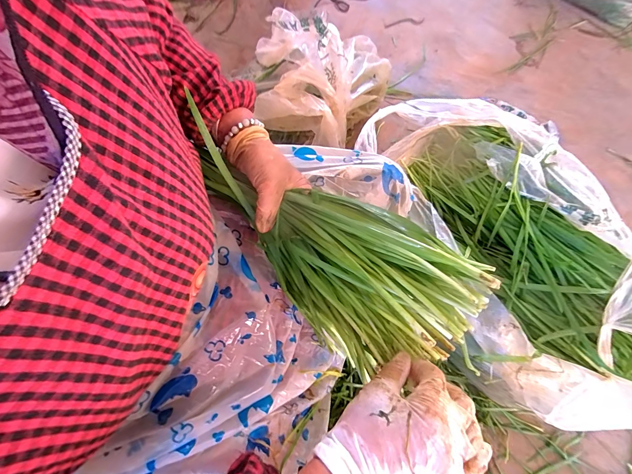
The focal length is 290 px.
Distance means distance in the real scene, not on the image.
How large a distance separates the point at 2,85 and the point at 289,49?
70.5 cm

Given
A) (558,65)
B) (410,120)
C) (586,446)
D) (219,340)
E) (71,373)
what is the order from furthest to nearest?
(558,65) > (410,120) > (586,446) > (219,340) > (71,373)

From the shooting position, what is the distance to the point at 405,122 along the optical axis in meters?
1.028

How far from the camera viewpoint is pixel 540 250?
519mm

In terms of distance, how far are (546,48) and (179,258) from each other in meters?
1.637

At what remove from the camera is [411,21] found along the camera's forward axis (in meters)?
1.240

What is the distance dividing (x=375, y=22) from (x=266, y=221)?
1.295 metres

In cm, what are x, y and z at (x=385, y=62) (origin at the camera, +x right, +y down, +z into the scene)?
(22.5, -56.7, 95.7)

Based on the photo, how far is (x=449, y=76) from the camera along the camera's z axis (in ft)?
3.795

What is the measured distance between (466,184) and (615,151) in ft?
3.064

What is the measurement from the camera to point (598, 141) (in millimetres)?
1077

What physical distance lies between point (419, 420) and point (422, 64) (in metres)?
1.340

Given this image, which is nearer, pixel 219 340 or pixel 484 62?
pixel 219 340

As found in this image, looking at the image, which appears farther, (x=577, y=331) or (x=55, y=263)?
(x=577, y=331)

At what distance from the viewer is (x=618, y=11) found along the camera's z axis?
48.38 inches

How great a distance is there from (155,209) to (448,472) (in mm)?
290

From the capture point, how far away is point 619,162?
1046mm

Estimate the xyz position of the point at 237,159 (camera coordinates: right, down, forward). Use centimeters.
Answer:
(-9.4, -9.3, 35.1)

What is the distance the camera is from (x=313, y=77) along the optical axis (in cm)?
65.8

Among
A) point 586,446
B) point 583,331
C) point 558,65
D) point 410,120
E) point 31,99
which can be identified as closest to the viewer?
point 31,99

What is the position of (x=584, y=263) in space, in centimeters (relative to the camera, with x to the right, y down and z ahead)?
(45.9, 4.5, 50.4)

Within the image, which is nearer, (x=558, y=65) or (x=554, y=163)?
(x=554, y=163)

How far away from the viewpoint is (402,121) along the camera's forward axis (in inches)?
40.39
